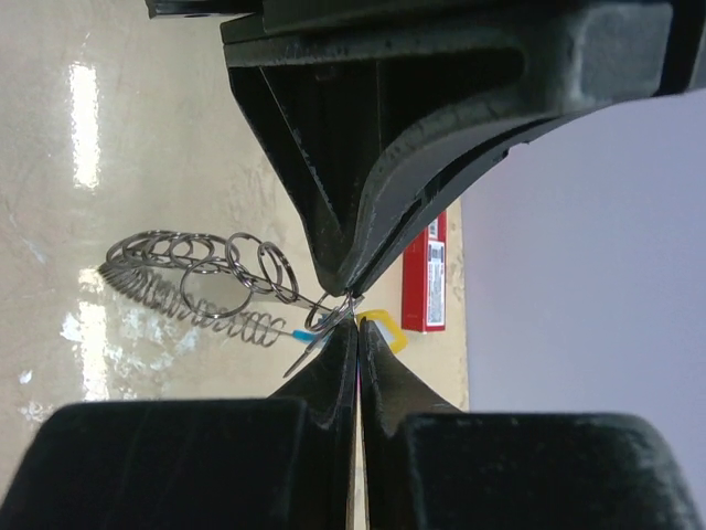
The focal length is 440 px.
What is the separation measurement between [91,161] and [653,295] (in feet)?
2.076

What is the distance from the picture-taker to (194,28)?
1.442ft

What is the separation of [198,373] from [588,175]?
0.548 meters

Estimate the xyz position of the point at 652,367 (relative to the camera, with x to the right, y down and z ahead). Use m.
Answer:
(0.364, 0.119, 0.537)

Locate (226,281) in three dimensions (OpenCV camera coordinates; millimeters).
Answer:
(-144, 10, 461)

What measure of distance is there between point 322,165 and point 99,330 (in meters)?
0.354

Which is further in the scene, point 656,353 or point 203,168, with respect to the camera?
point 656,353

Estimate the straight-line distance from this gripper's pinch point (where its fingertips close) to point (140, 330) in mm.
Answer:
327

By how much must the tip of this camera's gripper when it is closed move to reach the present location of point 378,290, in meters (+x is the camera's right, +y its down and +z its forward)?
(0.025, 0.009, 0.454)

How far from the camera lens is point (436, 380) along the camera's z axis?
68.1 centimetres

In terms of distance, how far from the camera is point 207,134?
0.447 metres

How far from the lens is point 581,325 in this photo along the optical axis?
59.8cm

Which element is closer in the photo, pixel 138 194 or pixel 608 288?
pixel 138 194

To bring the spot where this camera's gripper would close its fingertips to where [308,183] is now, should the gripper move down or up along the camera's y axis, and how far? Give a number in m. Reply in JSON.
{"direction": "up", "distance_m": 0.045}

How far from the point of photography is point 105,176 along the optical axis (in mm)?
384

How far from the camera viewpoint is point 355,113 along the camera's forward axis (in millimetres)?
99

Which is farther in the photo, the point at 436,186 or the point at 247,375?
the point at 247,375

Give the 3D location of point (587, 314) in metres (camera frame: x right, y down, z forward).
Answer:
(0.310, 0.058, 0.592)

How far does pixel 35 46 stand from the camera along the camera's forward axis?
0.353 meters

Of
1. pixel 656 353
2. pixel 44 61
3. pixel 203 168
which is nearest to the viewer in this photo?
pixel 44 61

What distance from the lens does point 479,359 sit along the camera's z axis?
0.723 meters

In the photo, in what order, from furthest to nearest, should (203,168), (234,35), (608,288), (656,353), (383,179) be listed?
(608,288), (656,353), (203,168), (234,35), (383,179)

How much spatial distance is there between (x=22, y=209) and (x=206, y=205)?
0.501 feet

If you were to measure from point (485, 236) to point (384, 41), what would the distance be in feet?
2.195

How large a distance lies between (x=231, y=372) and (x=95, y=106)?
0.927ft

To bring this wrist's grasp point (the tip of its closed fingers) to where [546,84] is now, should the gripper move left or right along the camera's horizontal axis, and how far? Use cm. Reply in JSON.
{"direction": "right", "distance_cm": 2.1}

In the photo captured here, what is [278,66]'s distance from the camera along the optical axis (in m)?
0.101
